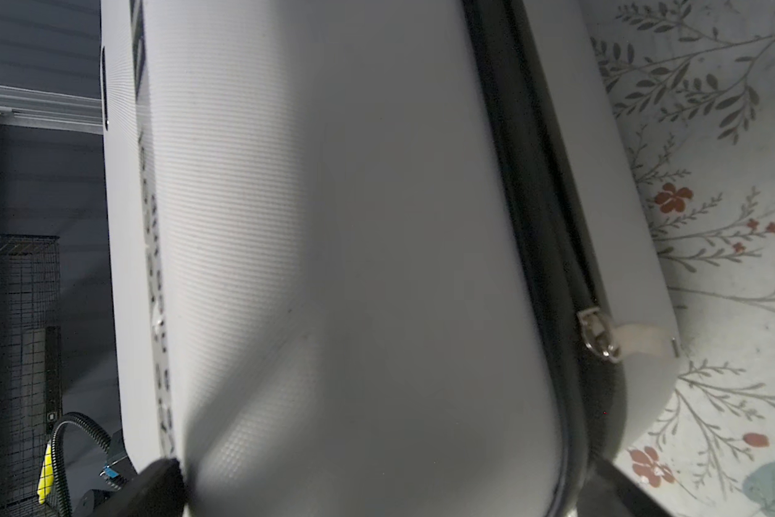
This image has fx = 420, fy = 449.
Wrist-cam up/down from the gripper axis toward the luggage = up
the luggage offset from the jaw tips along pointing direction (inches) = 1.1
lateral correction for the luggage (inches) = right 0.1
